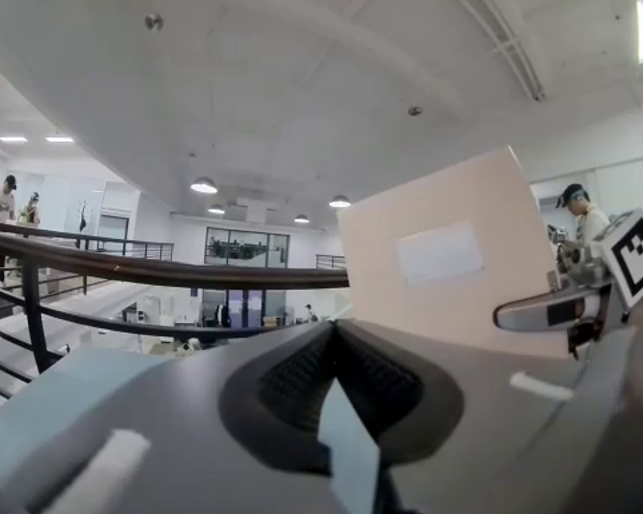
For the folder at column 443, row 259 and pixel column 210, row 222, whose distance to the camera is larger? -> The more distant is pixel column 210, row 222.
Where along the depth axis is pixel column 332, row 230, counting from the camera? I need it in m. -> 7.134 m.
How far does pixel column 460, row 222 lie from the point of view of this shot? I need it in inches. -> It's 8.2 in away.
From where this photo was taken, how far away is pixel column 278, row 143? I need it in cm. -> Close to 380.6 cm.
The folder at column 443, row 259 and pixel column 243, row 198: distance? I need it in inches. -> Roughly 252.7 in.
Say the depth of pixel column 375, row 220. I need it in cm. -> About 27.2 cm from the camera.
